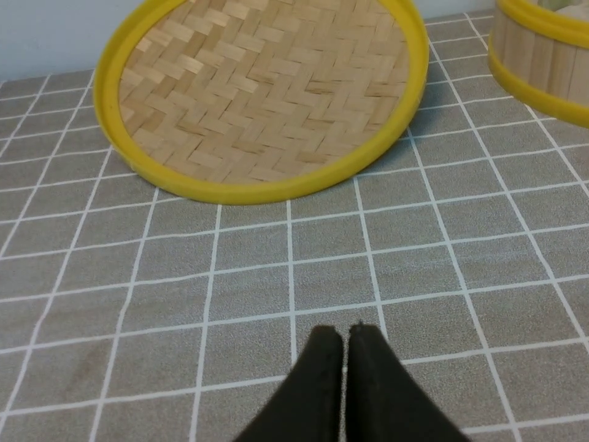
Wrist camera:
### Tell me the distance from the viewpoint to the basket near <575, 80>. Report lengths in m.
0.378 meters

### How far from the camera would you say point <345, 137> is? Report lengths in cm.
38.9 centimeters

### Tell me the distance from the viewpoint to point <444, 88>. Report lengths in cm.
46.0 centimeters

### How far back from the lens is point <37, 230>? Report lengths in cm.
38.4 centimeters

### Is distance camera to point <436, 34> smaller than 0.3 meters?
no

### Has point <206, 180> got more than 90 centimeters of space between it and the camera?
no

